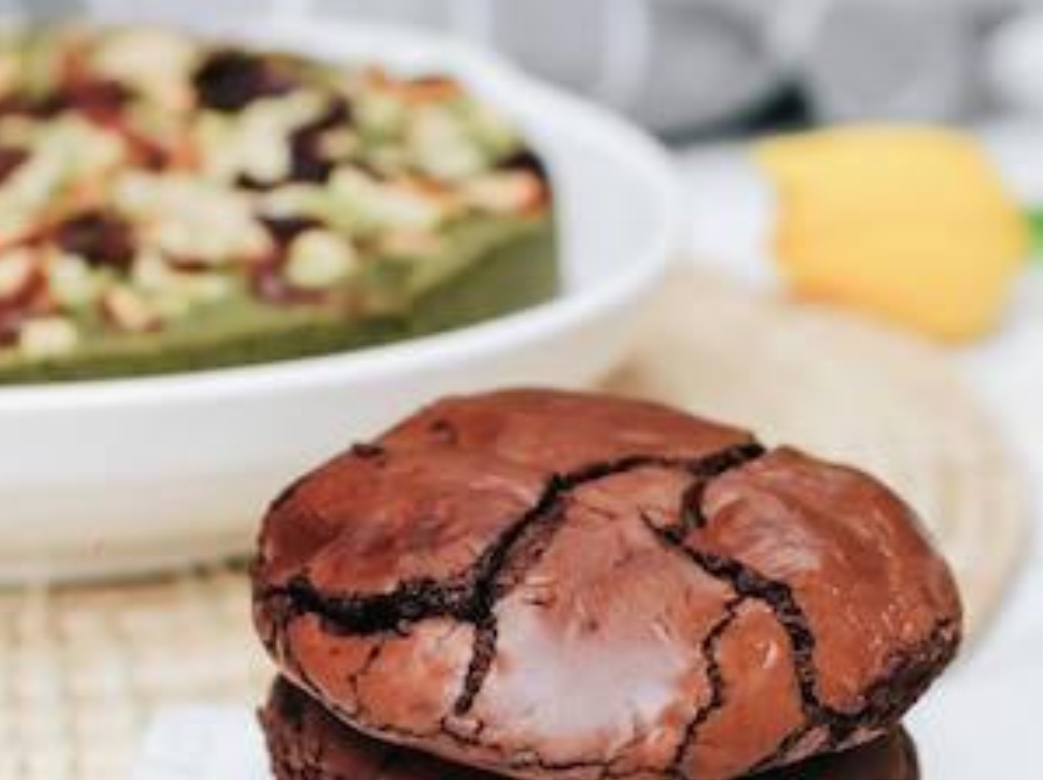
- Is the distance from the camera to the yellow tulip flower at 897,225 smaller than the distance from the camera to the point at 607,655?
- No
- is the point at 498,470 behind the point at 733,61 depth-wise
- No
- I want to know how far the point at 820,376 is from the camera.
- 26.1 inches
